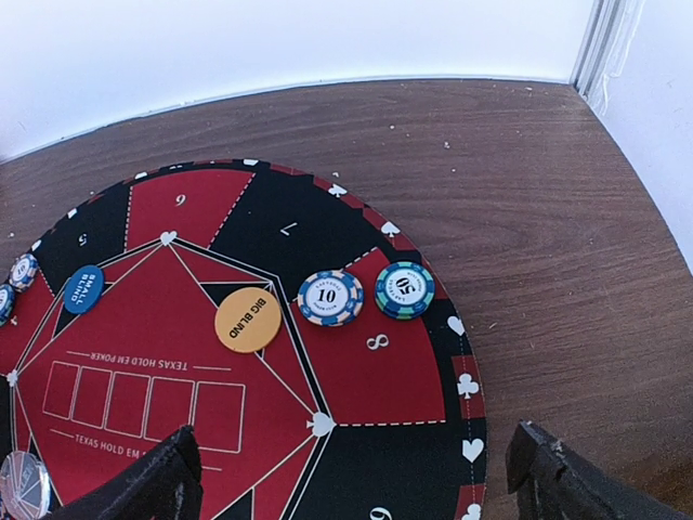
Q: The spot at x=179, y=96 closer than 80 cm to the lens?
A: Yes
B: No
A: A
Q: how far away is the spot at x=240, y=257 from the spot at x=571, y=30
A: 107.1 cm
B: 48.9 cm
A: B
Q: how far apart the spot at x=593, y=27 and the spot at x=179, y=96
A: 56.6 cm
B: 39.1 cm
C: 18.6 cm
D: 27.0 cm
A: A
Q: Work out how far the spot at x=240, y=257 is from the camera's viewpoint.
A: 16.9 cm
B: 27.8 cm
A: B
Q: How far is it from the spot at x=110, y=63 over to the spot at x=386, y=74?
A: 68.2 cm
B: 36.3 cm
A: B
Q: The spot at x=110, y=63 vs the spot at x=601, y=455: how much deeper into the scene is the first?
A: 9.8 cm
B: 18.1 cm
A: B
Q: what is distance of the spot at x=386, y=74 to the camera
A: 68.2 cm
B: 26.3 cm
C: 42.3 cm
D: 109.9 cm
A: C
